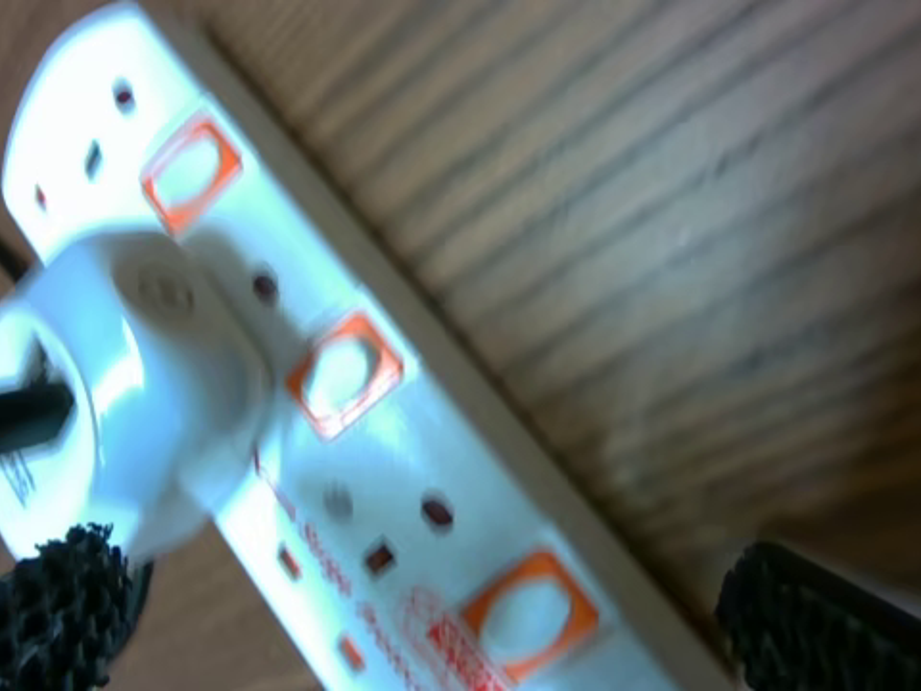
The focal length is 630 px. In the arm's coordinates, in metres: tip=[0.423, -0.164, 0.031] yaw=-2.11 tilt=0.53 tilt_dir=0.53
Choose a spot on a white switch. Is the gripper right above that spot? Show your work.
White switch: at (528, 615)
Going straight down, the gripper lands at: (479, 528)
Error right in the picture ≈ 0.010 m
Error up in the picture ≈ -0.014 m
Picture right, in the arm's axes = (cos(yaw), sin(yaw)) = (cos(-2.11), sin(-2.11)) = (-0.513, -0.858)
Picture up, in the arm's axes = (-sin(yaw), cos(yaw)) = (0.858, -0.513)
Move = error right × picture right + error up × picture up = 0.010 × (-0.513, -0.858) + (-0.014) × (0.858, -0.513) = (-0.017, -0.001) m
Goal = tip + move = (0.423, -0.164) + (-0.017, -0.001) = (0.406, -0.165) m
Length of the move = √((-0.017)² + (-0.001)²) = 0.017 m
Lined up (within 0.02 m)? 0.017 < 0.02, so yes
